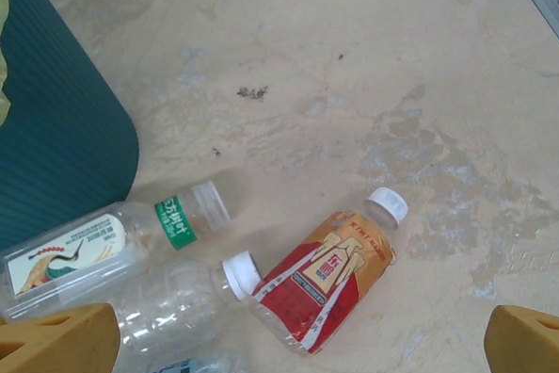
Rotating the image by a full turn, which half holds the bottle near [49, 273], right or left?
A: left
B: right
A
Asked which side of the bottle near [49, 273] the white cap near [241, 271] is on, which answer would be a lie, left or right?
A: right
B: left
B
